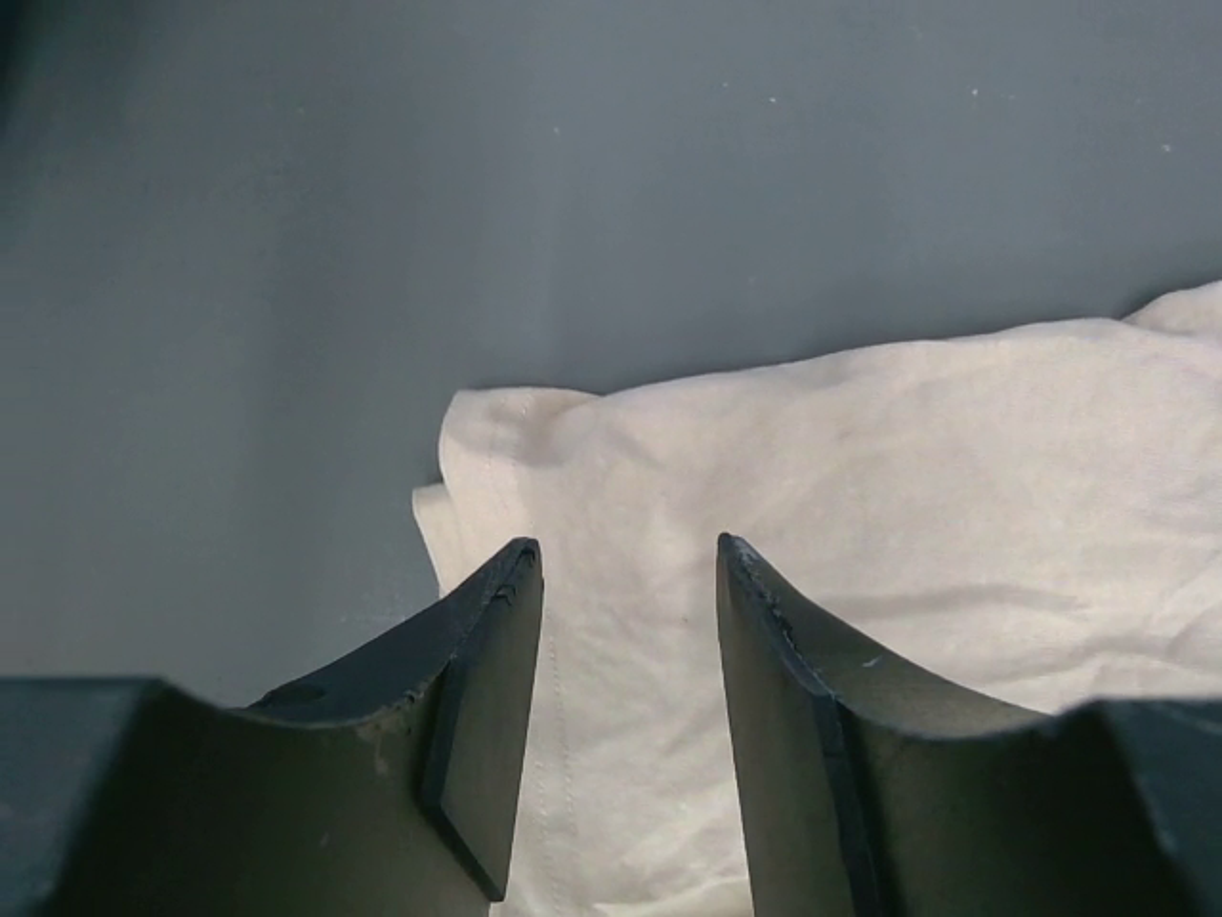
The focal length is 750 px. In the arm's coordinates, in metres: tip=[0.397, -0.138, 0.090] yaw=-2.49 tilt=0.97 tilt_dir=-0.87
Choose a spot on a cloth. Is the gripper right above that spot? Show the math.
Cloth: pixel (999, 501)
Spot straight below the gripper: (644, 548)
Gap right in the picture ≈ 0.096 m
Gap up in the picture ≈ 0.012 m
Picture right, in the arm's axes = (cos(yaw), sin(yaw)) = (cos(-2.49), sin(-2.49)) = (-0.795, -0.606)
Picture up, in the arm's axes = (-sin(yaw), cos(yaw)) = (0.606, -0.795)
Move = gap right × picture right + gap up × picture up = 0.096 × (-0.795, -0.606) + 0.012 × (0.606, -0.795) = (-0.069, -0.068) m
New position = tip + move = (0.397, -0.138) + (-0.069, -0.068) = (0.328, -0.206) m
Length of the move = √((-0.069)² + (-0.068)²) = 0.097 m
Lined up (within 0.02 m)? 0.097 ≥ 0.02, so no
